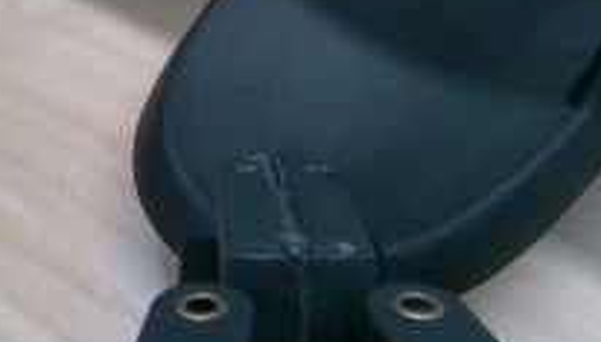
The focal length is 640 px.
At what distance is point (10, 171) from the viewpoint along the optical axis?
6.33 inches

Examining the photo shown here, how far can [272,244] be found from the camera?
0.080 meters

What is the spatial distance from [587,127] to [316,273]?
5.4cm

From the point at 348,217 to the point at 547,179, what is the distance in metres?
0.036

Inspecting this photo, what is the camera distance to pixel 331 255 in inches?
3.08

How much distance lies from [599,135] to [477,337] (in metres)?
0.053

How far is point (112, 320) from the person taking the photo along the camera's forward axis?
13.9 cm

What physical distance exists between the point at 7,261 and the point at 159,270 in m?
0.038

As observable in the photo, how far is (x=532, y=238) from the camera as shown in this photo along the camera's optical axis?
11.3 cm

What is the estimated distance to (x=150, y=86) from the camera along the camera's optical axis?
7.00 inches

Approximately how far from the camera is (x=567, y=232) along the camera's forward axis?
0.507 feet

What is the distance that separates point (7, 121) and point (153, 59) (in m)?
0.045

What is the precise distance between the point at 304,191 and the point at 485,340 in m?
0.034

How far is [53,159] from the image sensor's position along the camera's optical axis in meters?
0.163

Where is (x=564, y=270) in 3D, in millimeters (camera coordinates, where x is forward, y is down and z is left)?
(149, 22, -58)

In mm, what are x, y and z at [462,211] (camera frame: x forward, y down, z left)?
(101, 6, -24)

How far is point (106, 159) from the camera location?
16.3 cm

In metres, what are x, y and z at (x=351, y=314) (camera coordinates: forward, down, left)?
(0.079, 0.017, -0.006)
